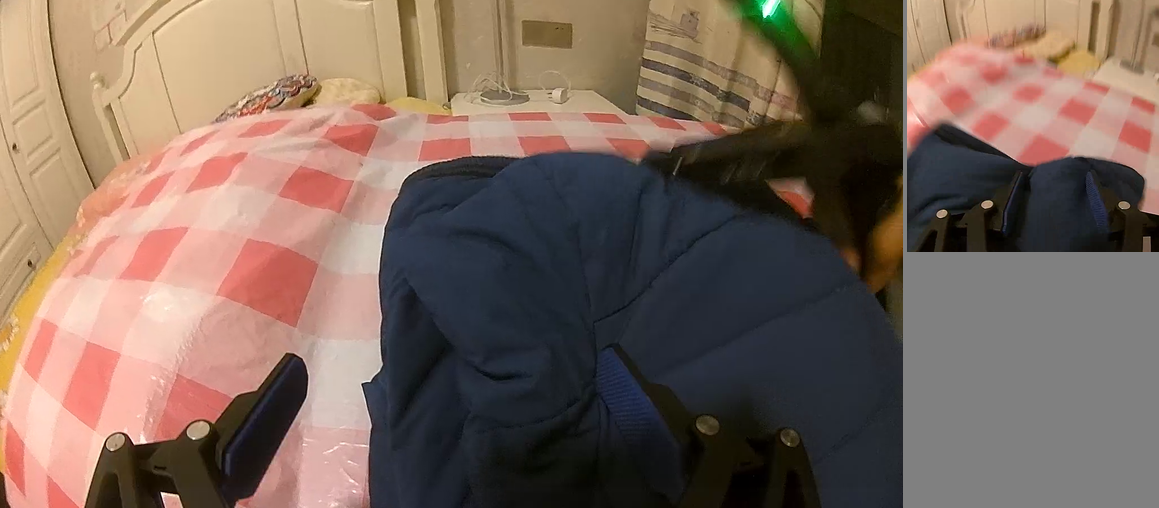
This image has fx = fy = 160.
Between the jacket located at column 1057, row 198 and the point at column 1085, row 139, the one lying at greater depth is the point at column 1085, row 139.
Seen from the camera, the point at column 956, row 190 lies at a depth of 113 millimeters.
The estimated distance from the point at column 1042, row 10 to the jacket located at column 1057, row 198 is 1167 millimeters.
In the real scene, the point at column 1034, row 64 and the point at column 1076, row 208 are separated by 382 millimeters, point to point.
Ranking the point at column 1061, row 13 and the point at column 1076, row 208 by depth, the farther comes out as the point at column 1061, row 13.
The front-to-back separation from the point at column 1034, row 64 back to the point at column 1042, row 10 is 481 millimeters.
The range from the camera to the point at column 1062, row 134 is 242 millimeters.
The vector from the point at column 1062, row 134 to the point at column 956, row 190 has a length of 175 millimeters.
